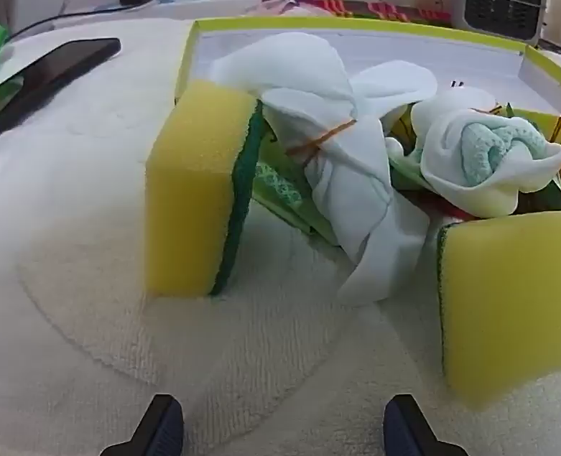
distance between the spot at <190, 214> and the spot at <548, 169> (centimetres) = 9.9
closer to camera (the spot at <548, 169> vs the spot at <129, 329>) = spot at <548, 169>
camera range to the spot at <48, 294> (centimetres) = 14.7
depth of the spot at <190, 214> (centimetres) = 12.0
the spot at <274, 399> observed depth (centimetres) = 11.9
